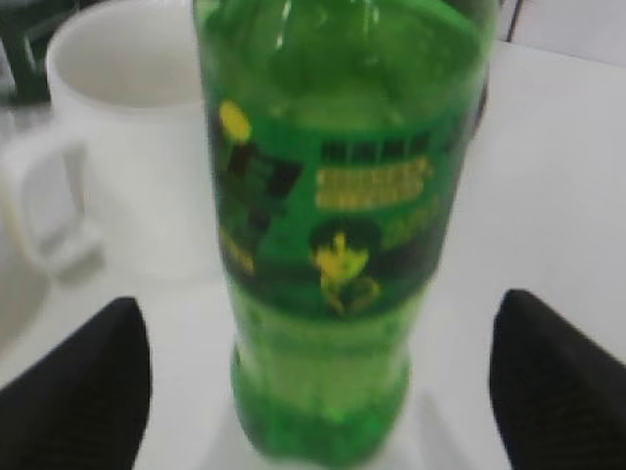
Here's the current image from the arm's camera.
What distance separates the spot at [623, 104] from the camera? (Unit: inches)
12.3
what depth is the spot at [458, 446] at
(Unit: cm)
19.4
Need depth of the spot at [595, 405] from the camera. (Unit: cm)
8.3
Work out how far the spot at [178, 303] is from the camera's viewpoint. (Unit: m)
0.227
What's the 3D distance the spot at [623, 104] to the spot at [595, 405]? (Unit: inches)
10.6
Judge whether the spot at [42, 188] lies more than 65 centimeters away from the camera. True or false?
false
